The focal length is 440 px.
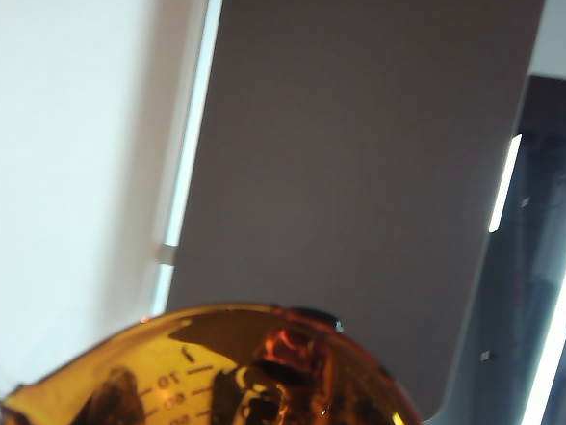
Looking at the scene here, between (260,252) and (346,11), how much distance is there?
263mm

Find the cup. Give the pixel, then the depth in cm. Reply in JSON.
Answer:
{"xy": [231, 385], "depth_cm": 8.0}

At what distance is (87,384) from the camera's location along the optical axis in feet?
0.23

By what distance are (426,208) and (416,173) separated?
1.39 inches

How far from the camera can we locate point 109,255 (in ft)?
1.39

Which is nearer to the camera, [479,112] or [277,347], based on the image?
[277,347]

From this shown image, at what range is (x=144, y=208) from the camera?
46.6 cm

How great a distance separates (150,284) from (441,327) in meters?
0.32

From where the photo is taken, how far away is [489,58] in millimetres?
406

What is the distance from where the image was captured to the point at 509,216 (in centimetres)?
387.7

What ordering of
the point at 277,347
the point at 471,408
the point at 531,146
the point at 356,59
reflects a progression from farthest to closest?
the point at 471,408 → the point at 531,146 → the point at 356,59 → the point at 277,347

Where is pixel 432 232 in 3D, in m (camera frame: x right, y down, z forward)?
(0.146, 0.020, 0.427)

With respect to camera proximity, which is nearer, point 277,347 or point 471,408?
point 277,347

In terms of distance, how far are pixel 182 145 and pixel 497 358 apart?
4.26 metres

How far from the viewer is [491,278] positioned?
400.0cm

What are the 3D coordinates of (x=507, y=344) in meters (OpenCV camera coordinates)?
(2.018, 1.184, 3.957)

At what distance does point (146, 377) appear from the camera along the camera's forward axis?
7.6 cm

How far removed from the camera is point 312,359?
78 mm
